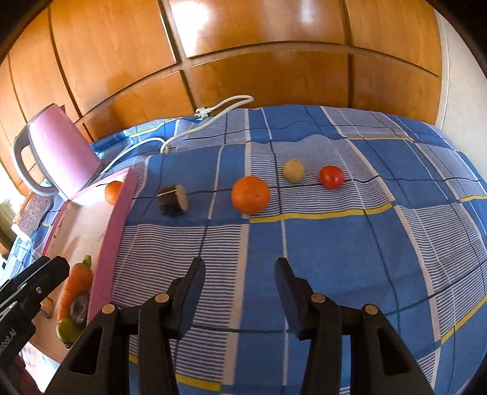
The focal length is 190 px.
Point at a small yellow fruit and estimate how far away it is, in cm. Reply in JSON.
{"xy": [294, 171], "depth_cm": 20.7}
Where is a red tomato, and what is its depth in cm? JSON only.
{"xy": [332, 177], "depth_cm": 18.7}
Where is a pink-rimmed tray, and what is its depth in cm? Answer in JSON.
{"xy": [117, 231], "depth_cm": 19.8}
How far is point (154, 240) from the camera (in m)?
0.194
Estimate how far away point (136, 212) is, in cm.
23.3
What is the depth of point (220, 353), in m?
0.107
